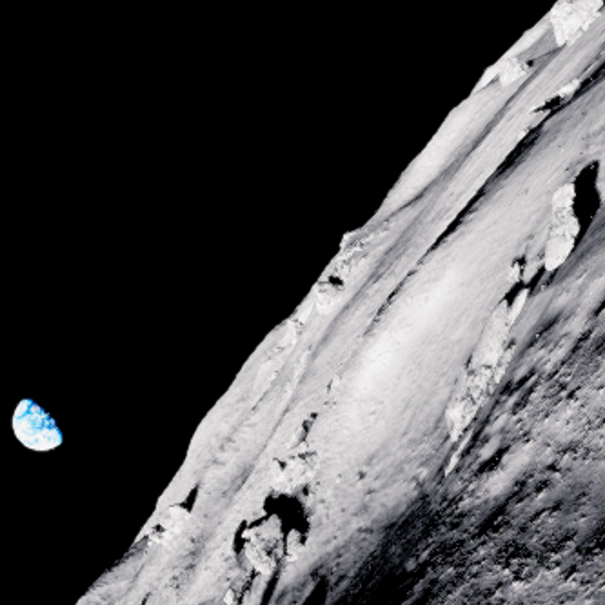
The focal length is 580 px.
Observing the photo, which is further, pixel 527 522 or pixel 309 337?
pixel 309 337

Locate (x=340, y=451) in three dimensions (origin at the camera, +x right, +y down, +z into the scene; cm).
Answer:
(133, 495, 1873)

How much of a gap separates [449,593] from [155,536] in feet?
220

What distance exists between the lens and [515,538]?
5.30 meters

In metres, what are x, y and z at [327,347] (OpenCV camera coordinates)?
(2.27, 3.74, 46.02)

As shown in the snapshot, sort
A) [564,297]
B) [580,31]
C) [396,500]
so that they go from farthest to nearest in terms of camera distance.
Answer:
1. [580,31]
2. [396,500]
3. [564,297]

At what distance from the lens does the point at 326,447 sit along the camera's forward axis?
19690mm

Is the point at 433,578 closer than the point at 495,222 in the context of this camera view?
Yes

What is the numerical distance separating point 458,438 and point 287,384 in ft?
168

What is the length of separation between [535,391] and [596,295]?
1.39m

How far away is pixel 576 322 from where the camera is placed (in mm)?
6812

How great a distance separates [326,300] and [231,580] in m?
31.8

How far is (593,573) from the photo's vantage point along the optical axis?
152 inches

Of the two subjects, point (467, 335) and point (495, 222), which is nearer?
point (467, 335)

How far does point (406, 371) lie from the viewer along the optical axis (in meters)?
16.6

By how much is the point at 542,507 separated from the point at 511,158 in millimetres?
14686

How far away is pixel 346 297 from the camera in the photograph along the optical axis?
2291 inches

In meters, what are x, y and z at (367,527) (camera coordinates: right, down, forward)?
(1.54, 5.22, 12.81)

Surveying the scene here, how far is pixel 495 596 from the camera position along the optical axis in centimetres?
489

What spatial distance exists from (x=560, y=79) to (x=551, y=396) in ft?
81.5

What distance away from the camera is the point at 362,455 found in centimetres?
1705

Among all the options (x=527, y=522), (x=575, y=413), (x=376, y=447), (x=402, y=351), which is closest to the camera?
(x=527, y=522)

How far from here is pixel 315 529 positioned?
1683cm
